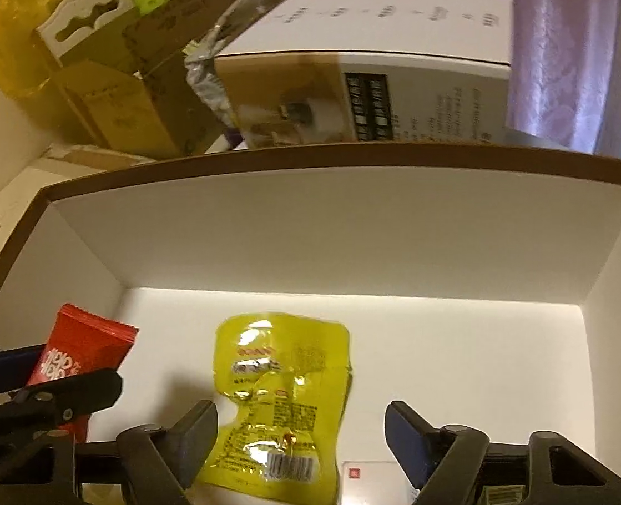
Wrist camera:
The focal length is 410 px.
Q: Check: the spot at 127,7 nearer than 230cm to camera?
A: yes
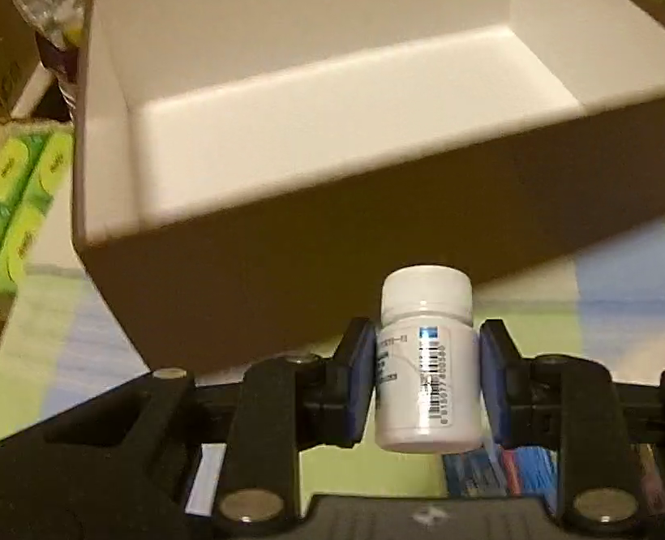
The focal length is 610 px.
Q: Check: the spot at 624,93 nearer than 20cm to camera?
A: no
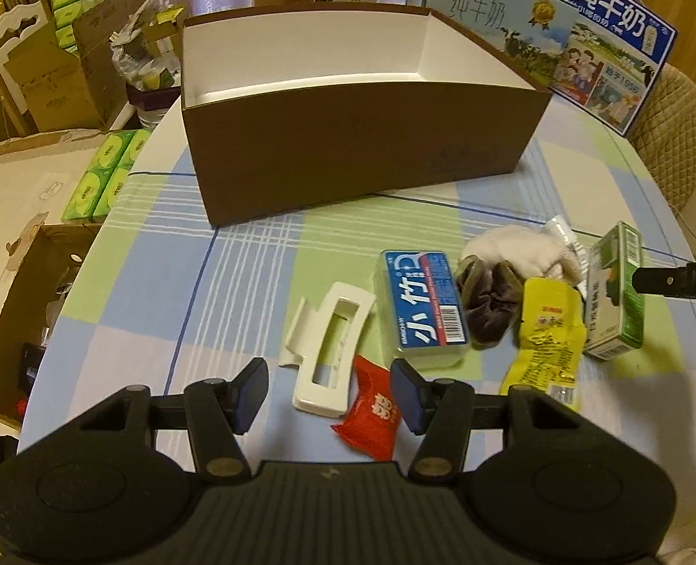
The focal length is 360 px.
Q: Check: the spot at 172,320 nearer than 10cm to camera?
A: no
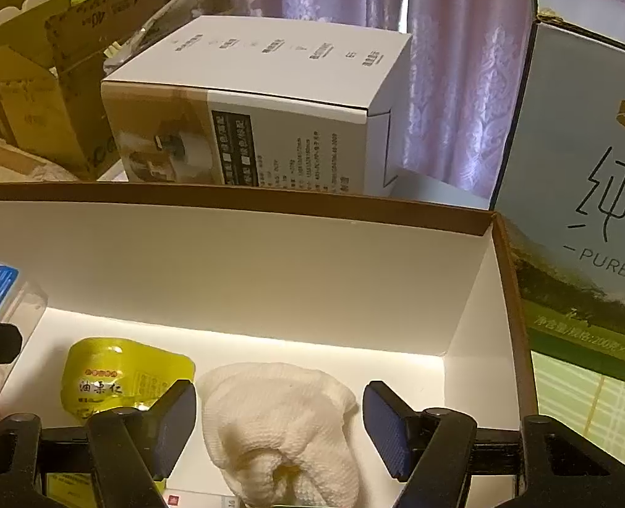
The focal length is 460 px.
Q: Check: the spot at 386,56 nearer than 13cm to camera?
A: no
